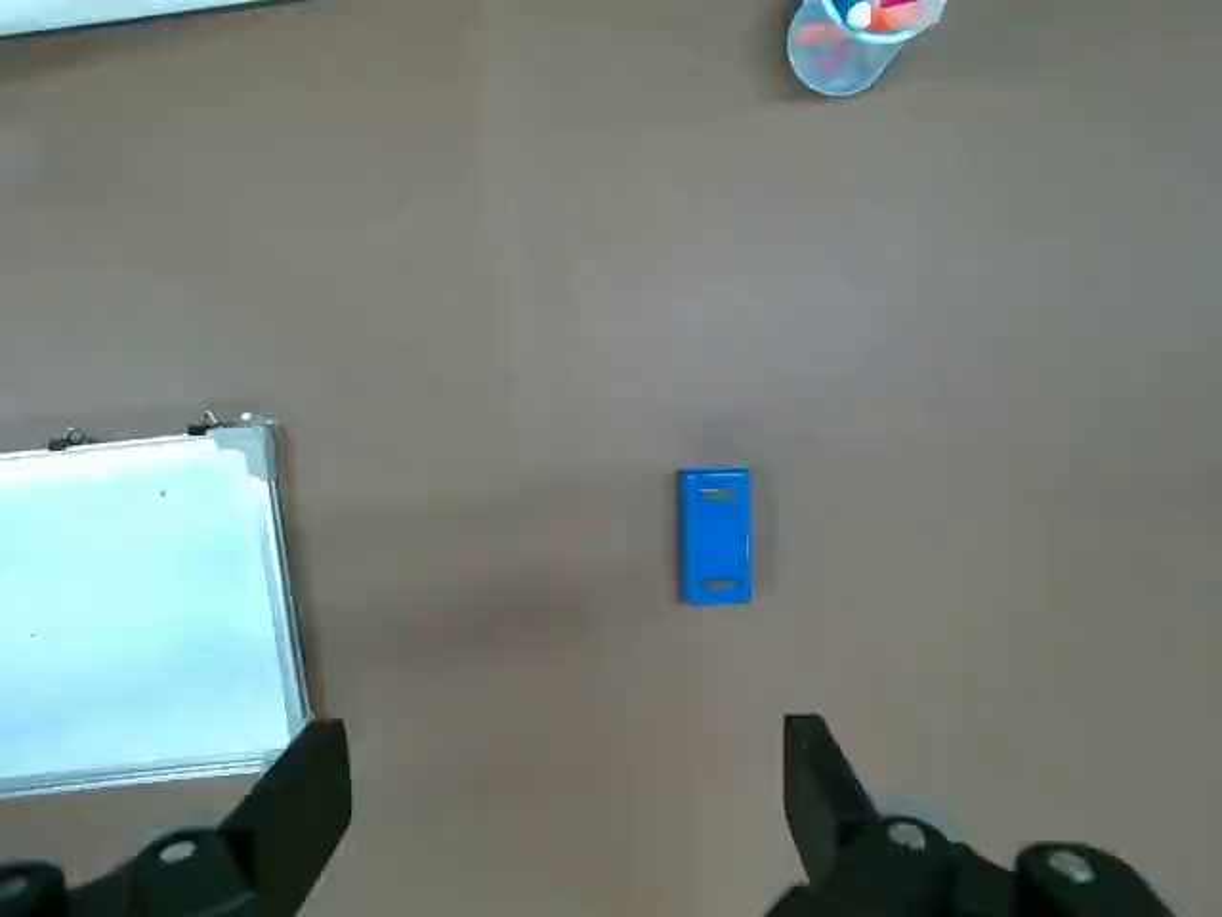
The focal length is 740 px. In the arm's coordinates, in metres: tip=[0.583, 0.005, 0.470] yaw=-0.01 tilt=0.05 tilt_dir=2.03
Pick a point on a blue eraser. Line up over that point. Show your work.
Blue eraser: pixel (715, 495)
Spot straight below the gripper: (618, 489)
Offset right in the picture ≈ 0.077 m
Offset up in the picture ≈ -0.003 m
Picture right, in the arm's axes = (cos(yaw), sin(yaw)) = (cos(-0.01), sin(-0.01)) = (1.000, -0.010)
Picture up, in the arm's axes = (-sin(yaw), cos(yaw)) = (0.010, 1.000)
Move = offset right × picture right + offset up × picture up = 0.077 × (1.000, -0.010) + (-0.003) × (0.010, 1.000) = (0.077, -0.004) m
New position = tip + move = (0.583, 0.005) + (0.077, -0.004) = (0.660, 0.001) m
Length of the move = √(0.077² + (-0.004)²) = 0.077 m
Lined up before the move (within 0.02 m)? 0.077 ≥ 0.02, so no
